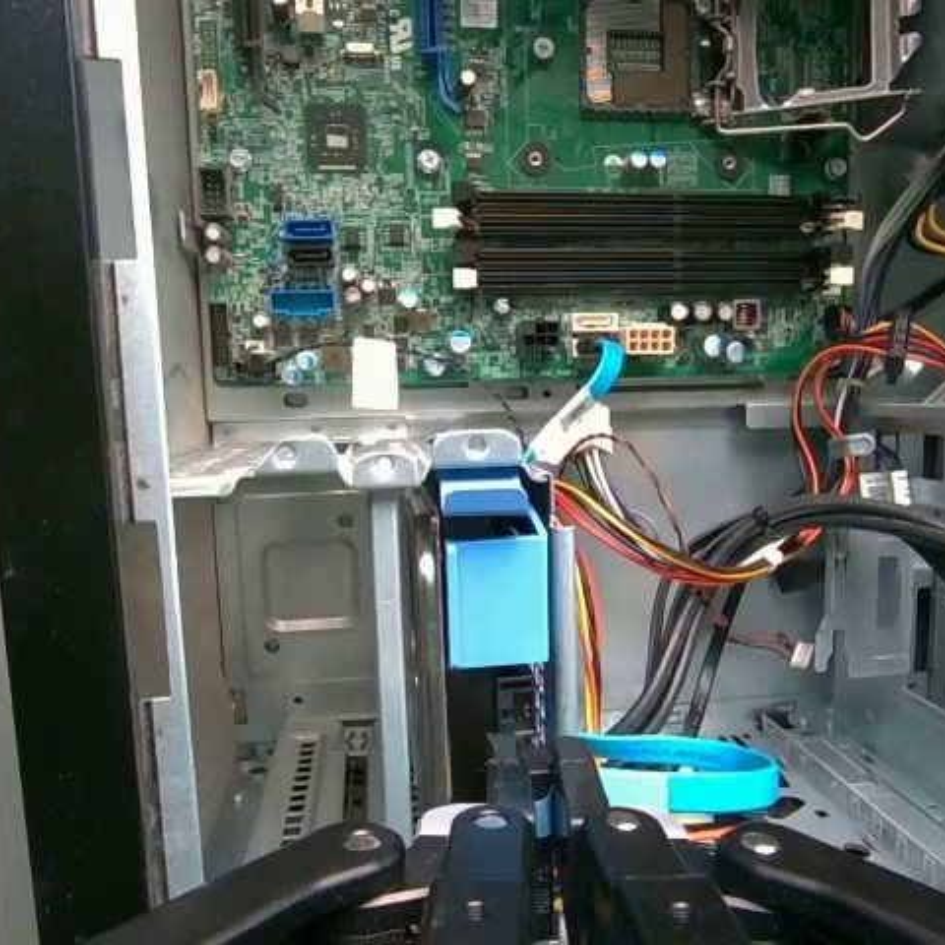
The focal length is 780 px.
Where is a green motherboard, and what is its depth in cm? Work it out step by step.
Location: (377, 136)
Endpoints: (199, 192), (841, 192)
Apparent span = 841 - 199 = 642 px
True span ≈ 24.5 cm
Distance = focal length × true span / apparent span = 780 × 24.5 / 642 = 29.8 cm
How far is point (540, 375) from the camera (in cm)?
29.9
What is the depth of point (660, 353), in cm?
29.7
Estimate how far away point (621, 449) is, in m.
0.322
